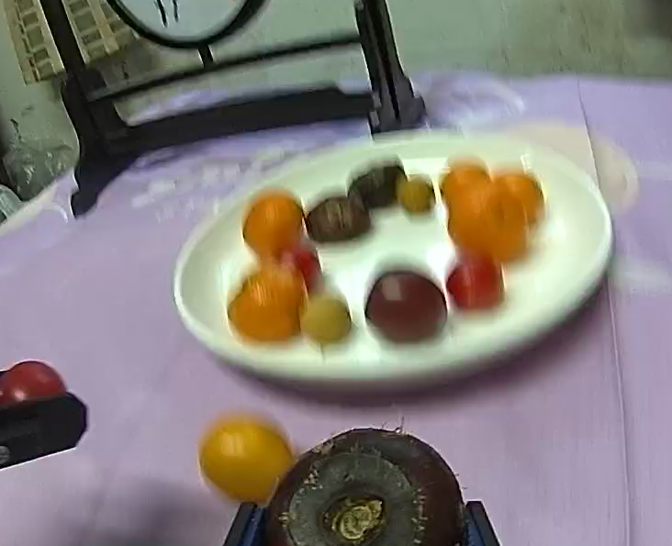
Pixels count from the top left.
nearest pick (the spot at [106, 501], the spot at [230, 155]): spot at [106, 501]
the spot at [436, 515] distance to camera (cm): 10.1
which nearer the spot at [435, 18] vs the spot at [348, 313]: spot at [348, 313]
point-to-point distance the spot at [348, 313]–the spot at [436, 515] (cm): 18.5
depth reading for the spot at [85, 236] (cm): 50.7
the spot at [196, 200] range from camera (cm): 49.1
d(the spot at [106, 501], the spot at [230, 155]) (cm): 39.6
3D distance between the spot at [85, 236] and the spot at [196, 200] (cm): 11.9
